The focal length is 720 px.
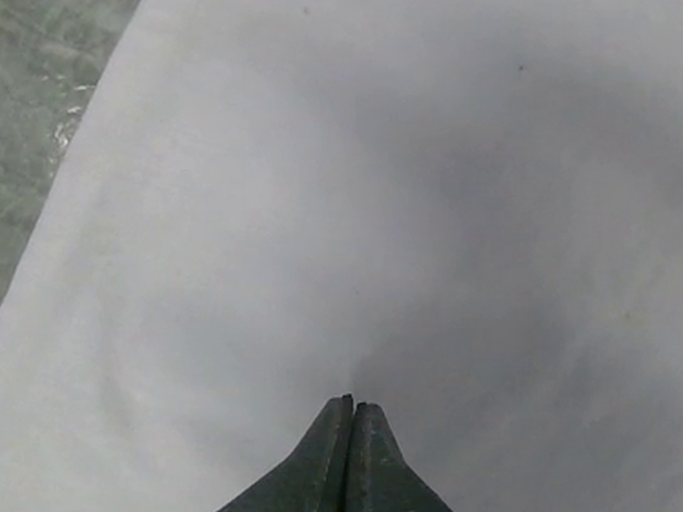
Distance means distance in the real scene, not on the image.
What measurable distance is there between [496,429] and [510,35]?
0.083 m

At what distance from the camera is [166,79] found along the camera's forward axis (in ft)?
0.462

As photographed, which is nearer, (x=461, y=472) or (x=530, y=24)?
(x=530, y=24)

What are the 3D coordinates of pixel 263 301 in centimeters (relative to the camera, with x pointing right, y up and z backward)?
(-1.6, -1.0, -15.3)

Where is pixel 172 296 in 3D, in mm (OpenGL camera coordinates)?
(-36, -9, -153)

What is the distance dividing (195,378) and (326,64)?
72mm

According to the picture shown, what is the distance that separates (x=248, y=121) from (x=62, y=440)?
0.086 m

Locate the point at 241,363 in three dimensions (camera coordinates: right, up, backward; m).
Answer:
(-0.022, -0.024, -0.157)

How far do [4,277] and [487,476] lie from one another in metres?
0.115

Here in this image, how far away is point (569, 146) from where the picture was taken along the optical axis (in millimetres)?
140

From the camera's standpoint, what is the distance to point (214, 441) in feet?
0.535

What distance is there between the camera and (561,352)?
15.2 centimetres

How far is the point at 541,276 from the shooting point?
0.147 metres

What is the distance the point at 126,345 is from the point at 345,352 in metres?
0.048

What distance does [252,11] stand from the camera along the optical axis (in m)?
0.137

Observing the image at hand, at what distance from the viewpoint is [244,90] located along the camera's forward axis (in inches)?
5.54

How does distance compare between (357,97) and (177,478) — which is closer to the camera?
(357,97)

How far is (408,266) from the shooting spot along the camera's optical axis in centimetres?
14.8

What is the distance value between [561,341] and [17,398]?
12.3 centimetres

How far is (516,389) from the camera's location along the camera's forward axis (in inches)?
6.09

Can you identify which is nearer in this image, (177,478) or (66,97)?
(66,97)
